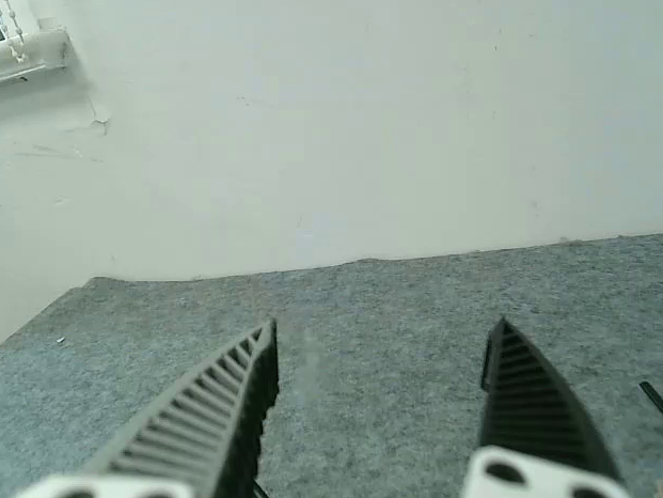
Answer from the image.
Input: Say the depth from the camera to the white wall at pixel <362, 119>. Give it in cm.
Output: 43.6 cm
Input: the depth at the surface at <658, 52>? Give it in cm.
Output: 37.3 cm
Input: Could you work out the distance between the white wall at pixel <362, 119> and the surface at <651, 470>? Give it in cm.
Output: 32.8 cm
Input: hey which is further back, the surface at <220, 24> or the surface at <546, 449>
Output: The surface at <220, 24>
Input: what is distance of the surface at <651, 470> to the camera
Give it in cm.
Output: 23.5 cm
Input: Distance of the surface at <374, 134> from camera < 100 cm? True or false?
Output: True
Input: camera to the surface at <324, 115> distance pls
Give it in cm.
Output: 44.1 cm
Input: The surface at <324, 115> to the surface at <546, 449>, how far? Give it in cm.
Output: 39.3 cm
